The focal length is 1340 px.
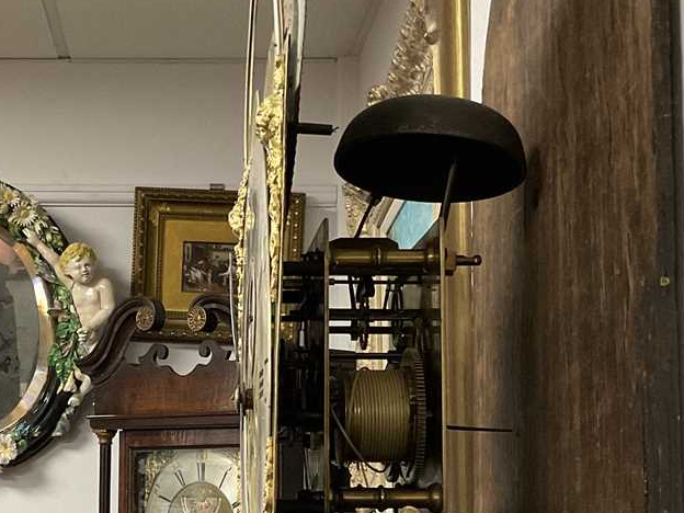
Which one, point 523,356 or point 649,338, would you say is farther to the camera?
point 523,356

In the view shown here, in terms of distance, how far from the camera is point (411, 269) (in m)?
1.07

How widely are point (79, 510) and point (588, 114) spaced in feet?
8.37

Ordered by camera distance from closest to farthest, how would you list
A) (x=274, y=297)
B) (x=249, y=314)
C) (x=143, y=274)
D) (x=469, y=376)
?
1. (x=274, y=297)
2. (x=249, y=314)
3. (x=469, y=376)
4. (x=143, y=274)

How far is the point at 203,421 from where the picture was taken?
2441mm

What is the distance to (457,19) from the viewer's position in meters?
1.85

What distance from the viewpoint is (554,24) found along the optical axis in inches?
45.3

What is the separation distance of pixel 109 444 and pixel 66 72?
3.91 ft

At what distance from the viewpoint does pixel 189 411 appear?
248 centimetres

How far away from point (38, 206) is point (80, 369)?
2.23 ft

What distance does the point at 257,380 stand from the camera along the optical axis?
3.35 ft

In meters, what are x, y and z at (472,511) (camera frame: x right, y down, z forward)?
(0.14, 0.27, 1.44)

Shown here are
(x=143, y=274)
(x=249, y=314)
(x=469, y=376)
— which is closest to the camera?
(x=249, y=314)

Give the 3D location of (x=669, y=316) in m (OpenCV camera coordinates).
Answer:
(0.21, 0.04, 0.91)

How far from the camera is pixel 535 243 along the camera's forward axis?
1.17 meters

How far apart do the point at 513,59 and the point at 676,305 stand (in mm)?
439

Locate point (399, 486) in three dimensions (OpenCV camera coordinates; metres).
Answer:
(0.05, 0.19, 1.13)

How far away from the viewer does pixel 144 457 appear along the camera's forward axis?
259 cm

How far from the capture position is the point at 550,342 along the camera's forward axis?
110cm

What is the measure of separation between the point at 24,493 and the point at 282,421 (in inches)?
97.7

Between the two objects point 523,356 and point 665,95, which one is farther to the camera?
point 523,356

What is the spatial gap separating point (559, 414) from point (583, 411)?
0.20ft

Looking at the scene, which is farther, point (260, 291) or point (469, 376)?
point (469, 376)
